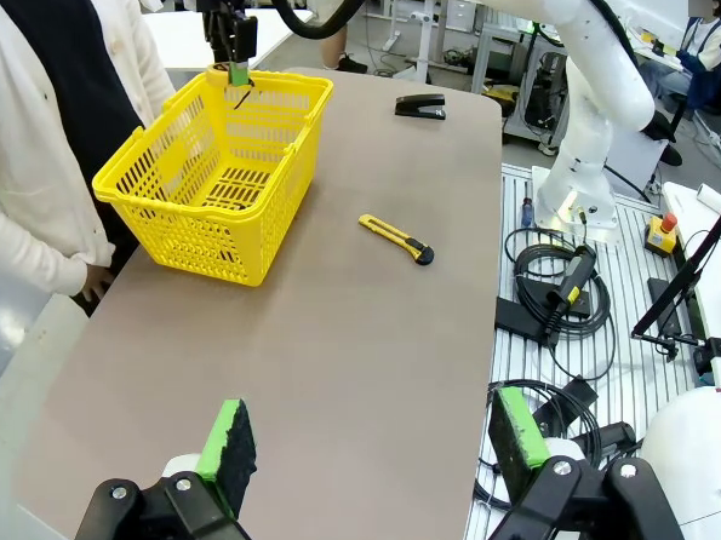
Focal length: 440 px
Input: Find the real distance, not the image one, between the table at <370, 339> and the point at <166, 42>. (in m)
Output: About 1.345 m.
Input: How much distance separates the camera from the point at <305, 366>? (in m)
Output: About 0.572 m.
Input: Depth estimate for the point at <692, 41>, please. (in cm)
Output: About 184.3 cm.
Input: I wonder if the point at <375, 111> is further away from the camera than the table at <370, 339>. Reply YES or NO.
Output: YES.
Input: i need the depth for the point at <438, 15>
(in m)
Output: About 3.100 m.
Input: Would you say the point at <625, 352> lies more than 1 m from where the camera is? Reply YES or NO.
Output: NO.
